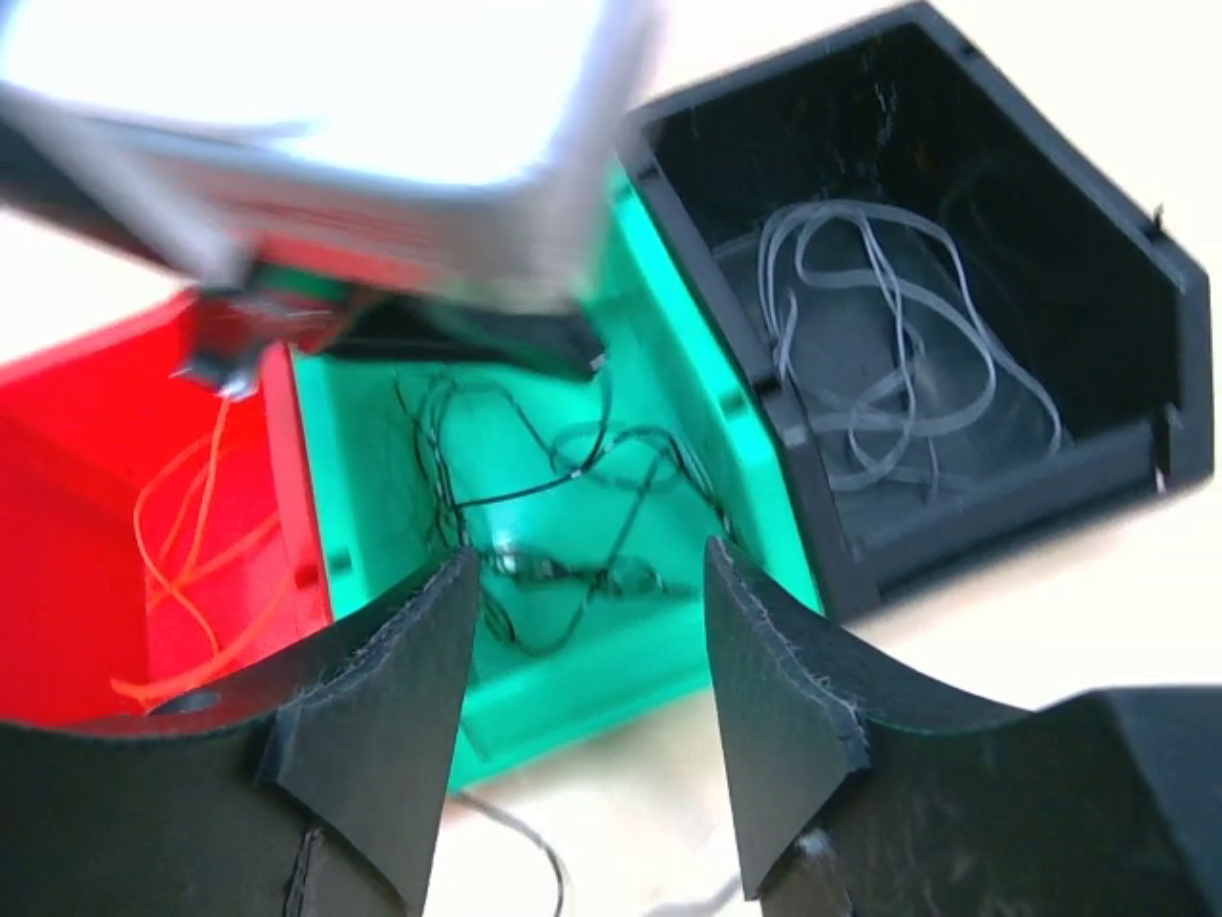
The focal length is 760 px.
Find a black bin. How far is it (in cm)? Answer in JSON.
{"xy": [888, 113], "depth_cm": 28.3}
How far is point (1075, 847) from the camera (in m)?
0.03
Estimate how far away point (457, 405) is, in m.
0.31
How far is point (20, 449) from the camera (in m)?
0.26
